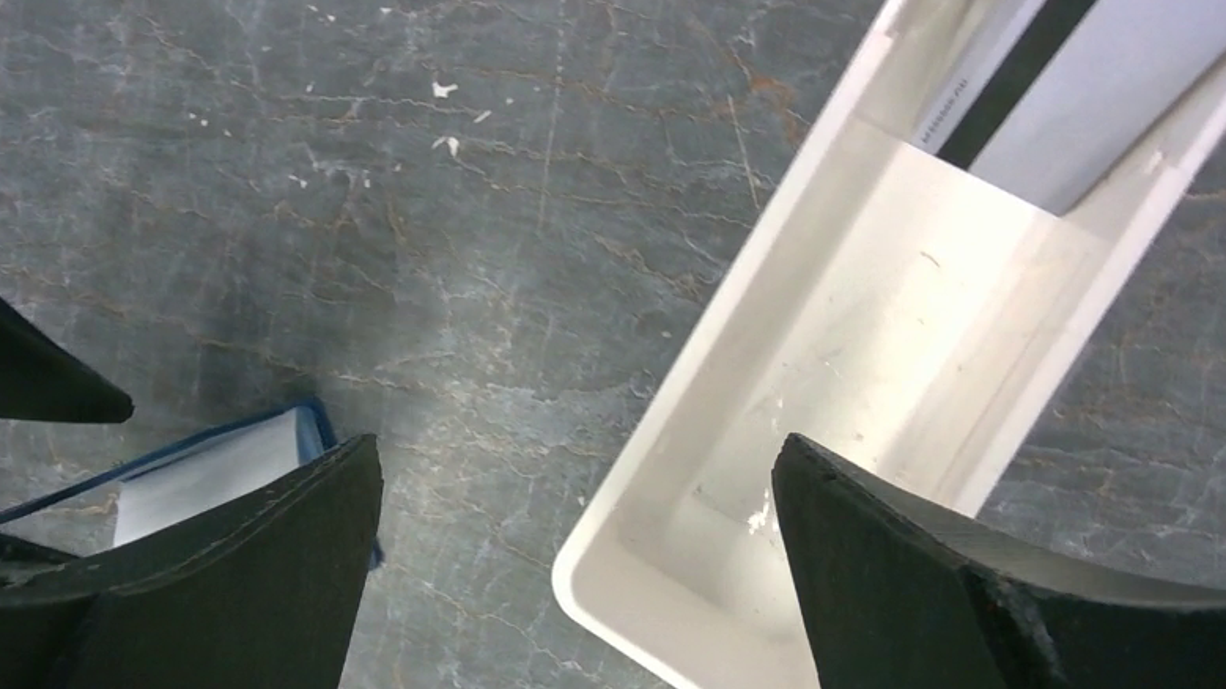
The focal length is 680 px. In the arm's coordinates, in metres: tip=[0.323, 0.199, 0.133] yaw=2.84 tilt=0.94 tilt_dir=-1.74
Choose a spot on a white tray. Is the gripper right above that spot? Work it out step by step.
White tray: pixel (913, 298)
Where the gripper would land: (637, 423)
Gap right in the picture ≈ 0.105 m
Gap up in the picture ≈ 0.047 m
Picture right, in the arm's axes = (cos(yaw), sin(yaw)) = (cos(2.84), sin(2.84)) = (-0.955, 0.297)
Picture up, in the arm's axes = (-sin(yaw), cos(yaw)) = (-0.297, -0.955)
Move = gap right × picture right + gap up × picture up = 0.105 × (-0.955, 0.297) + 0.047 × (-0.297, -0.955) = (-0.114, -0.014) m
New position = tip + move = (0.323, 0.199) + (-0.114, -0.014) = (0.209, 0.185) m
Length of the move = √((-0.114)² + (-0.014)²) = 0.115 m
Lined up (within 0.02 m)? 0.115 ≥ 0.02, so no
